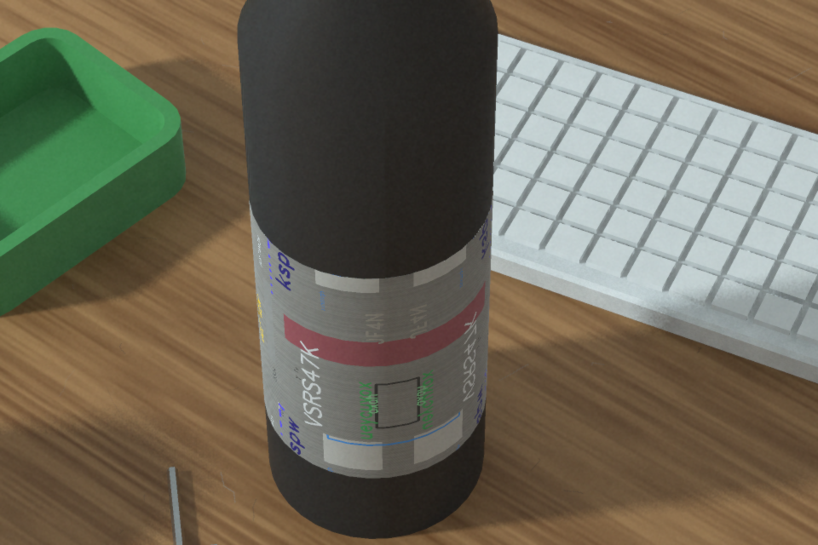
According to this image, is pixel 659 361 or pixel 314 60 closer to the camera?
pixel 314 60

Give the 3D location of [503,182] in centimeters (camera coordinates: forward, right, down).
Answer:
(105.9, 4.2, -4.0)

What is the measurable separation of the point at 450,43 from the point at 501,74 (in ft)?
1.069

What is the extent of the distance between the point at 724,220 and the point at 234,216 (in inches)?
8.52

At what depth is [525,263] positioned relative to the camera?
103.2cm

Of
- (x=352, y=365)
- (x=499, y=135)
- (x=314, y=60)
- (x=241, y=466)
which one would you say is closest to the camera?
(x=314, y=60)

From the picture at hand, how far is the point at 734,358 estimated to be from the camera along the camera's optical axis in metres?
1.013

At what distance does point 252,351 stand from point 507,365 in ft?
0.354

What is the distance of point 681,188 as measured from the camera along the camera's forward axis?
1056mm

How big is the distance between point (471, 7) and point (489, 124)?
0.048 metres

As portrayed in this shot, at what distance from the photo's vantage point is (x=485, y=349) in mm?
915

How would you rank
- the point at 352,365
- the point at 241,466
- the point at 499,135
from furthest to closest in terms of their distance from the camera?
the point at 499,135 → the point at 241,466 → the point at 352,365

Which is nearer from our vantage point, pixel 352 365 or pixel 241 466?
pixel 352 365

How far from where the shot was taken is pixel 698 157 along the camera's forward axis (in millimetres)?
1069

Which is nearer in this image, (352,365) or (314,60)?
(314,60)

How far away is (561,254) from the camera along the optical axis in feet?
3.383

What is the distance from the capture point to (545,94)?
109.6 centimetres

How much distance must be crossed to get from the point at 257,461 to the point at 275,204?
18.0 centimetres

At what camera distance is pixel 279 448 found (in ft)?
3.090

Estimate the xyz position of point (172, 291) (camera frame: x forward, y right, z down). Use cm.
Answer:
(103.9, -10.2, 0.8)

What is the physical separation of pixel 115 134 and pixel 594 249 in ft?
0.757

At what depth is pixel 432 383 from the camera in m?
0.888

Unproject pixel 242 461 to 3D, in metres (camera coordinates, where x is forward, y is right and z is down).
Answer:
(0.977, -0.068, 0.077)
